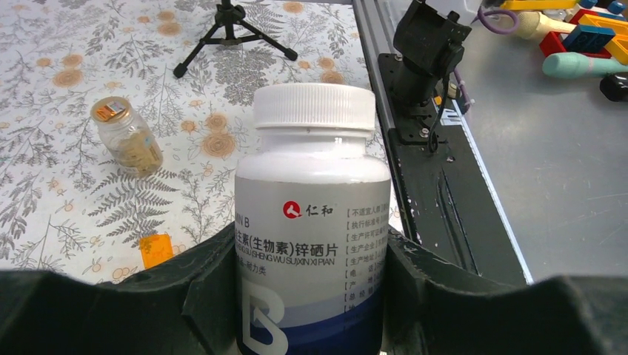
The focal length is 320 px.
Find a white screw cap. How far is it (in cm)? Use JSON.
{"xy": [312, 105], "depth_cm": 8.5}
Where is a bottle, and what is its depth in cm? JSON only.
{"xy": [312, 186], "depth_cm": 8.0}
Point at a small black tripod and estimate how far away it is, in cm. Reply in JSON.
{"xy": [229, 15], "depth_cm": 49.2}
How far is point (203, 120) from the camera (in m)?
0.458
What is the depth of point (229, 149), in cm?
43.5
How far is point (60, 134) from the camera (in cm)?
42.1
